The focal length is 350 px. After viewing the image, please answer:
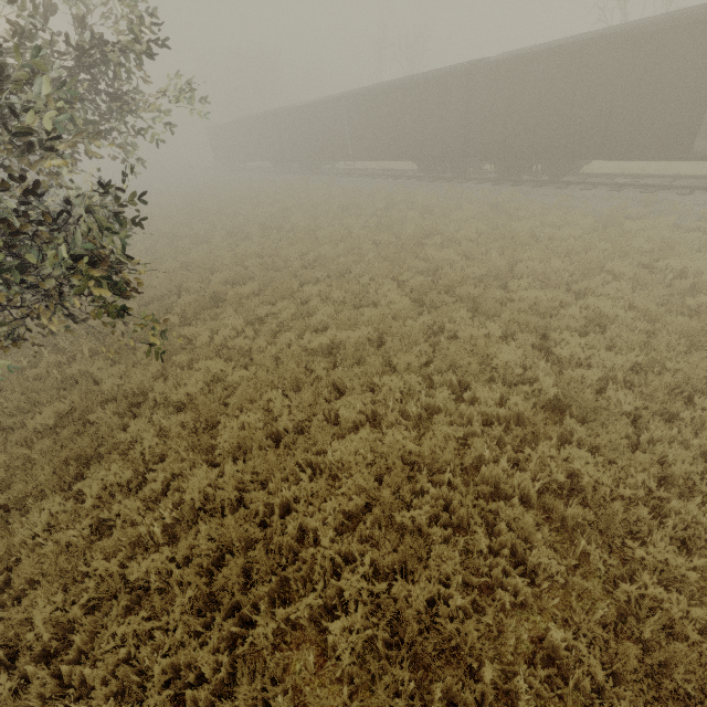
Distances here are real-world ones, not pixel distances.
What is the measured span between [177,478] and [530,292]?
26.8 ft

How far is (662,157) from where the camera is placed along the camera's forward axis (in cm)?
1163

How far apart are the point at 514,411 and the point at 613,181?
44.0 feet

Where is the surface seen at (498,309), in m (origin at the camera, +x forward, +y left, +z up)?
(8.06, -3.31, 1.00)

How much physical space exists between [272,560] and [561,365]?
5.86m

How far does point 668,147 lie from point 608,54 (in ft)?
12.1

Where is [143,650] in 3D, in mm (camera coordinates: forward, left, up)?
(3641, 2167, -3055)

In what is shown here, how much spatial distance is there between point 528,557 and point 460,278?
7165mm

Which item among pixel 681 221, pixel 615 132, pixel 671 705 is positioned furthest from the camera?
pixel 615 132

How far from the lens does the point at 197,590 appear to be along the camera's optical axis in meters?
4.18

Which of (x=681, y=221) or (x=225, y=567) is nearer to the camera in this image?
(x=225, y=567)

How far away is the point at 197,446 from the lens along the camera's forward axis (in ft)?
18.6

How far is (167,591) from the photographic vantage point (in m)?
4.20

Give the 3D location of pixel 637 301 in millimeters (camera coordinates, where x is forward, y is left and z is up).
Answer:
(7391, -5947, 1097)

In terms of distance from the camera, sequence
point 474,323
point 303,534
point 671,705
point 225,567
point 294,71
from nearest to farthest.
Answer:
point 671,705 < point 225,567 < point 303,534 < point 474,323 < point 294,71

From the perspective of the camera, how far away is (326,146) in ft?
83.6

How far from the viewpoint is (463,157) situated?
17422 millimetres

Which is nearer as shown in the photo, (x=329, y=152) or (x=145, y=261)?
(x=145, y=261)

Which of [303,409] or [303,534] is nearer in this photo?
[303,534]

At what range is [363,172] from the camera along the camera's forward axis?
25.0m

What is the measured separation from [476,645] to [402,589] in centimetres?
84

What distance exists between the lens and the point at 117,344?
928 centimetres

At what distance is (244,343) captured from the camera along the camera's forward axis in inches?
335
